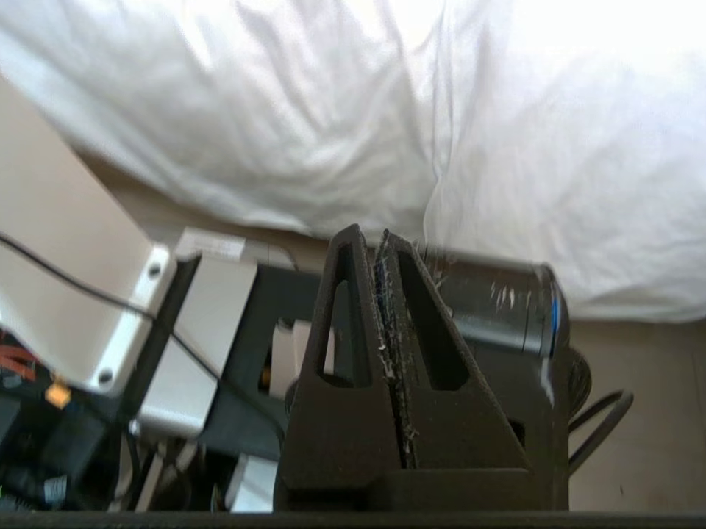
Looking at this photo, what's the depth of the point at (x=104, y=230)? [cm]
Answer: 35
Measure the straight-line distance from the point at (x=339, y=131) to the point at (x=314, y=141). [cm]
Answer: 4
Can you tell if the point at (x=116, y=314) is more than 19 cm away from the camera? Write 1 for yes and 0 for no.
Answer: 1
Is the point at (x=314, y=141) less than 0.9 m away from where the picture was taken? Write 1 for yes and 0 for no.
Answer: 1
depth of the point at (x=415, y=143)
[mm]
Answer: 566
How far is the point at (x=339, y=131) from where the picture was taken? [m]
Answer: 0.59
